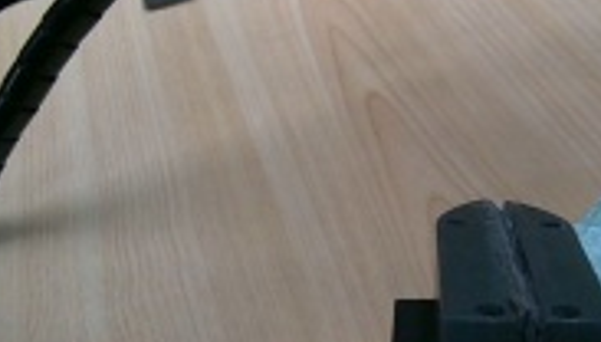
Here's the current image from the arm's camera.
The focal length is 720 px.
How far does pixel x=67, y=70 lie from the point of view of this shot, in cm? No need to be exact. Depth: 31 cm.
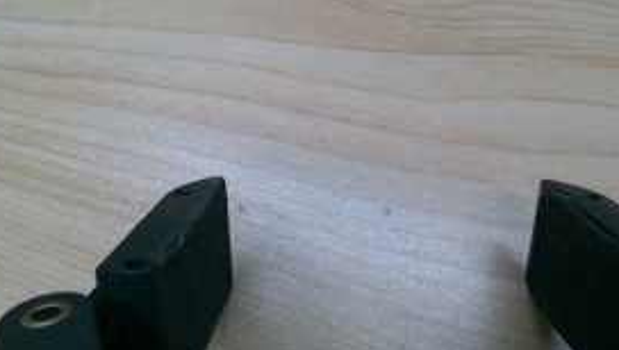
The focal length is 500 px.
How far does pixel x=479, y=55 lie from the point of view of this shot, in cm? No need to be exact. Depth: 14 cm.
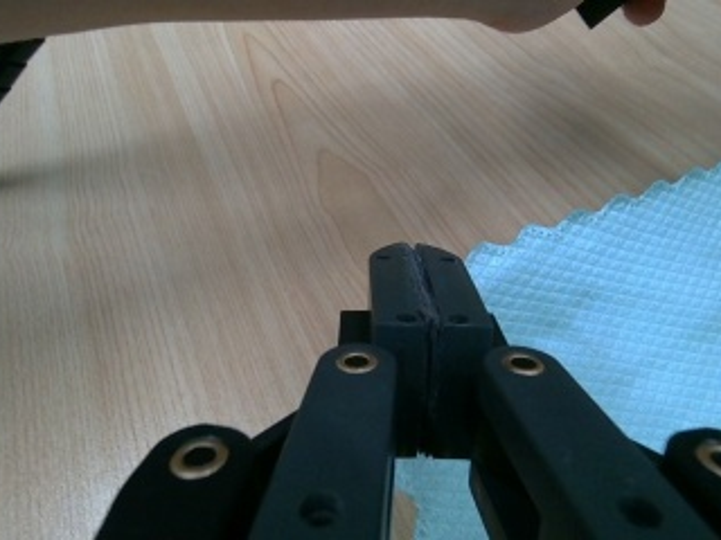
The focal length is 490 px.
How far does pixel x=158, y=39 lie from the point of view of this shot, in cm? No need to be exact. Depth: 27 cm.
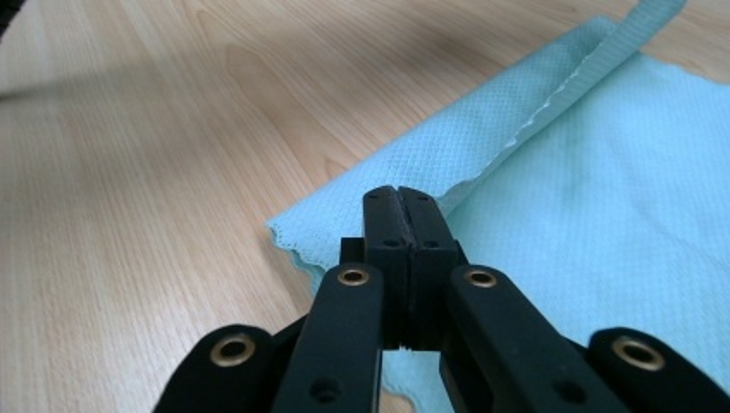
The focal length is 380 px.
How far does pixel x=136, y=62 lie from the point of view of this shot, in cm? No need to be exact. Depth: 24 cm.
